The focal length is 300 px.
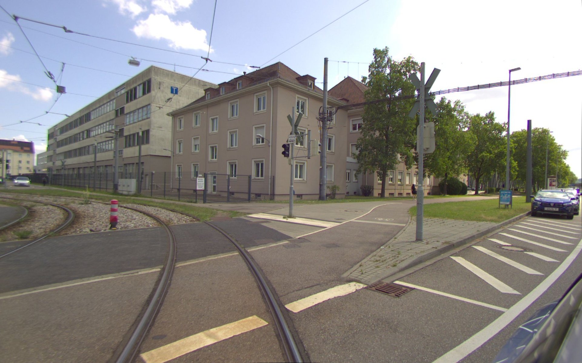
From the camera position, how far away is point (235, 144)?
109 ft

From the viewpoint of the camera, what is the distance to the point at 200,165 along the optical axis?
34.5m

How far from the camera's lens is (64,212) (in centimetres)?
1265

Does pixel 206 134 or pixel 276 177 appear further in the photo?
pixel 206 134

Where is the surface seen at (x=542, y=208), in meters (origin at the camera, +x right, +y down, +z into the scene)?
(13.85, 1.60, 16.31)

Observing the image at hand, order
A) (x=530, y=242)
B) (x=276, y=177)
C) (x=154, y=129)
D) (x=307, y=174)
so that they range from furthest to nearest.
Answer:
(x=154, y=129) → (x=307, y=174) → (x=276, y=177) → (x=530, y=242)

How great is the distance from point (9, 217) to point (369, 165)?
1237 inches

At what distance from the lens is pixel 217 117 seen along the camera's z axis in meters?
32.8

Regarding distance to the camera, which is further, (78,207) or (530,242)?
(78,207)

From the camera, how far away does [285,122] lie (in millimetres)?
26695

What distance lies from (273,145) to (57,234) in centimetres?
1956

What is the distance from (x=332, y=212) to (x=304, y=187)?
13984 mm

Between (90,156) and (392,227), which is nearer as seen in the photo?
(392,227)

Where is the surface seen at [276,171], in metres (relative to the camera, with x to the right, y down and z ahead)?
(-0.91, -0.51, 25.87)

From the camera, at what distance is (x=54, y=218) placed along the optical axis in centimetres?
1094

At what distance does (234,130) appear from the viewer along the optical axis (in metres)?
30.4

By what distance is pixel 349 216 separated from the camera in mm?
13225

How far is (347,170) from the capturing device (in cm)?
4017

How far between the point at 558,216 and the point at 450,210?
629cm

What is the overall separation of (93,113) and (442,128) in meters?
69.7

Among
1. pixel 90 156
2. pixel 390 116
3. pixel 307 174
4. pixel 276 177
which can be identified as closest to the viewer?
pixel 276 177

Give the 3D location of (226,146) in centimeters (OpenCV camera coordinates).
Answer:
(-619, -311, 3095)

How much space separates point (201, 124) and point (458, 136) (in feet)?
121
